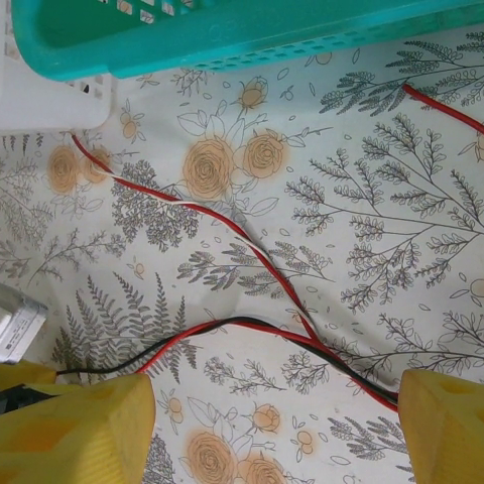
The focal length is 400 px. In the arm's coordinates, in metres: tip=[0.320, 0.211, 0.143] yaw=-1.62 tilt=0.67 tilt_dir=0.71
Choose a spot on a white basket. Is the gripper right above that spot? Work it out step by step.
White basket: pixel (19, 101)
Spot straight below the gripper: (390, 313)
Gap right in the picture ≈ -0.175 m
Gap up in the picture ≈ 0.117 m
Picture right, in the arm's axes = (cos(yaw), sin(yaw)) = (cos(-1.62), sin(-1.62)) = (-0.049, -0.999)
Picture up, in the arm's axes = (-sin(yaw), cos(yaw)) = (0.999, -0.049)
Move = gap right * picture right + gap up * picture up = -0.175 * (-0.049, -0.999) + 0.117 * (0.999, -0.049) = (0.125, 0.169) m
Target = tip + move = (0.320, 0.211) + (0.125, 0.169) = (0.445, 0.380) m
Length of the move = sqrt(0.125^2 + 0.169^2) = 0.210 m
Lined up (within 0.02 m)? 0.210 >= 0.02, so no
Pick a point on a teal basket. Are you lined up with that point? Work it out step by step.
Teal basket: pixel (115, 47)
Spot straight below the gripper: (390, 313)
Gap right in the picture ≈ -0.077 m
Gap up in the picture ≈ 0.111 m
Picture right, in the arm's axes = (cos(yaw), sin(yaw)) = (cos(-1.62), sin(-1.62)) = (-0.049, -0.999)
Picture up, in the arm's axes = (-sin(yaw), cos(yaw)) = (0.999, -0.049)
Move = gap right * picture right + gap up * picture up = -0.077 * (-0.049, -0.999) + 0.111 * (0.999, -0.049) = (0.115, 0.071) m
Target = tip + move = (0.320, 0.211) + (0.115, 0.071) = (0.435, 0.282) m
Length of the move = sqrt(0.115^2 + 0.071^2) = 0.135 m
Lined up (within 0.02 m)? 0.135 >= 0.02, so no
